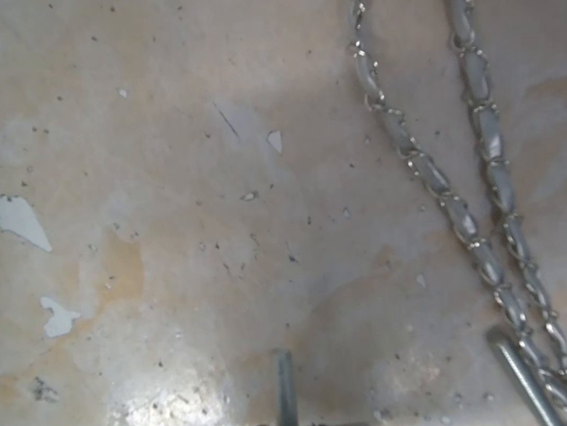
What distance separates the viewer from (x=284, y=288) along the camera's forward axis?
4.03 inches

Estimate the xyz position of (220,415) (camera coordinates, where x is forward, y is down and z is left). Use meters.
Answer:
(0.104, 0.058, 0.019)

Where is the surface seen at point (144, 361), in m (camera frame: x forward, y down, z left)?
(0.103, 0.042, 0.042)

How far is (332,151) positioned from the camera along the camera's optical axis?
101 millimetres

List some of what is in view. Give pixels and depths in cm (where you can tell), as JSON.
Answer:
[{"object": "silver chain", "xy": [490, 130]}, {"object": "bare tabletop", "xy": [142, 179], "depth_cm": 10.1}]

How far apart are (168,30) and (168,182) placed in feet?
0.12

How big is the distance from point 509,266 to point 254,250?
7.2 cm

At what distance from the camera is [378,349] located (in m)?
0.10

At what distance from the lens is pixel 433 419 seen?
0.343ft

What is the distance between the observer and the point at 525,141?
0.330 ft

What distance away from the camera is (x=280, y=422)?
99mm

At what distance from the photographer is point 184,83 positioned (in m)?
0.10

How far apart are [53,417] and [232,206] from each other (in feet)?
0.27

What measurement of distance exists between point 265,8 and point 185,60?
0.03 metres

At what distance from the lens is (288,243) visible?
102 mm
